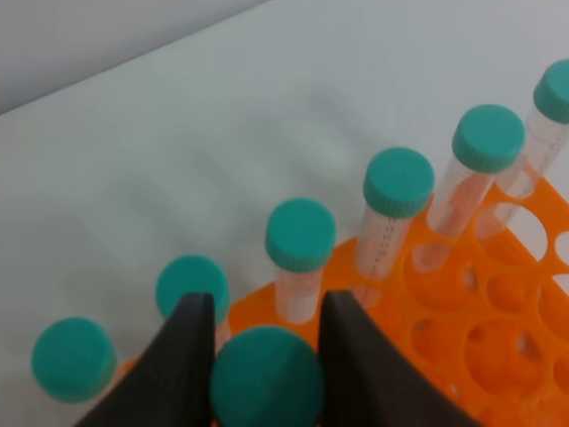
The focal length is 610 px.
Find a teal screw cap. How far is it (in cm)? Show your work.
Location: (301, 229)
Opposite edges: (300, 198), (300, 272)
Size in the image = 272 − 198 = 74 px
True size ≈ 2.1 cm
Distance = focal length × true size / size in the image = 610 × 2.1 / 74 = 17.3 cm
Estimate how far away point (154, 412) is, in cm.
8.1
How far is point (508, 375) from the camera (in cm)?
23.5
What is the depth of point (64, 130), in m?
0.33
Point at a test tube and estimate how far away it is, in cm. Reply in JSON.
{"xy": [400, 177], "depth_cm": 18.4}
